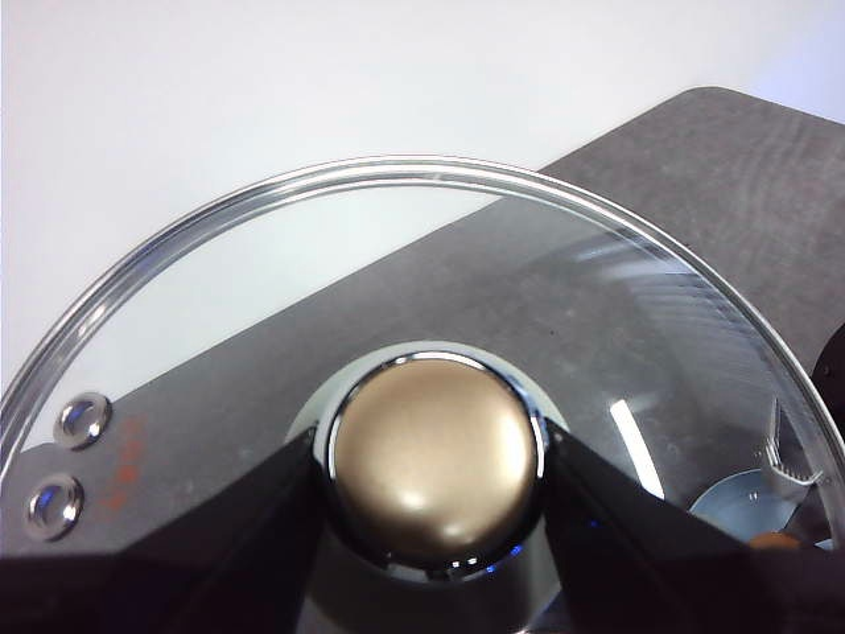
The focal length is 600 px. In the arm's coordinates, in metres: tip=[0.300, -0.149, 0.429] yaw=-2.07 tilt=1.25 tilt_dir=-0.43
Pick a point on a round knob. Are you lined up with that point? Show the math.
Round knob: at (436, 452)
Where the gripper would land if lowered vertically: (431, 439)
Offset right in the picture ~ 0.005 m
Offset up in the picture ~ -0.022 m
Picture right, in the arm's axes = (cos(yaw), sin(yaw)) = (cos(-2.07), sin(-2.07)) = (-0.479, -0.878)
Picture up, in the arm's axes = (-sin(yaw), cos(yaw)) = (0.878, -0.479)
Move = offset right * picture right + offset up * picture up = 0.005 * (-0.479, -0.878) + (-0.022) * (0.878, -0.479) = (-0.022, 0.006) m
New position = tip + move = (0.300, -0.149) + (-0.022, 0.006) = (0.278, -0.143) m
Length of the move = sqrt((-0.022)**2 + 0.006**2) = 0.023 m
Lined up (within 0.02 m)? 0.023 >= 0.02, so no
